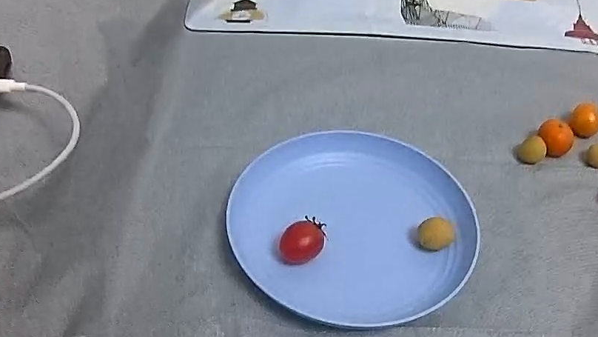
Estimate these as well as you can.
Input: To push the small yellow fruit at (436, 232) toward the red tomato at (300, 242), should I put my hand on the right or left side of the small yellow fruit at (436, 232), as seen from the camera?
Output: right
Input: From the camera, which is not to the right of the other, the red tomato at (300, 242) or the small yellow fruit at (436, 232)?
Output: the red tomato
